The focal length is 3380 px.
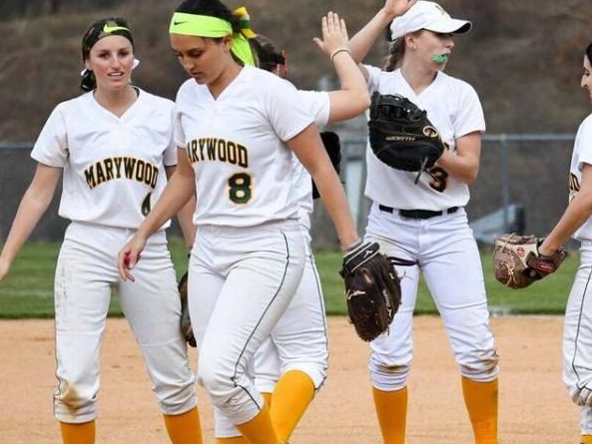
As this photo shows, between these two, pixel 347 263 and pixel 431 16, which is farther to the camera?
pixel 431 16

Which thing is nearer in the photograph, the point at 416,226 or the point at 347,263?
the point at 347,263

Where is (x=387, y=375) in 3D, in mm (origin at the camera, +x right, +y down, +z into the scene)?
(432, 724, 15914)

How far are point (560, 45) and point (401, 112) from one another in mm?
58778

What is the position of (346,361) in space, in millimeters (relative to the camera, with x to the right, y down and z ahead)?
(381, 1046, 25300)

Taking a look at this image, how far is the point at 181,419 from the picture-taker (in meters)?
14.4

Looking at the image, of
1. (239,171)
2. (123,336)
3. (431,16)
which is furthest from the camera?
(123,336)

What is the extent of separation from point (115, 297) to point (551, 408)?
40.8 ft

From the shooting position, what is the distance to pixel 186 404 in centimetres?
1427

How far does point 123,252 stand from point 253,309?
1.05 metres

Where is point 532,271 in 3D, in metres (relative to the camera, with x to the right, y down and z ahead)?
(1.03, 0.22, 14.65)

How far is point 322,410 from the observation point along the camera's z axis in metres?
20.7

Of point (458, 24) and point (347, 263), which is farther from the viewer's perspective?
point (458, 24)

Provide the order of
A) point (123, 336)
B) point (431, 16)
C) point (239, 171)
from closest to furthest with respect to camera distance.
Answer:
1. point (239, 171)
2. point (431, 16)
3. point (123, 336)

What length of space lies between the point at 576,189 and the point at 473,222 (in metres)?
38.2

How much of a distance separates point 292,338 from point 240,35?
1730mm

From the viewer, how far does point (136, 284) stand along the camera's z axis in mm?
13950

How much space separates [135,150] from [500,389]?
8.66 meters

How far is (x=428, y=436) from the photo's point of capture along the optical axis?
61.8 feet

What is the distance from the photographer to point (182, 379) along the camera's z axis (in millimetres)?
14103

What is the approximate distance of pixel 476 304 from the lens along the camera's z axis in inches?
615

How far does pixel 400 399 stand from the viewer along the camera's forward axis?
15.9 meters

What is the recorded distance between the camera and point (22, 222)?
46.5ft
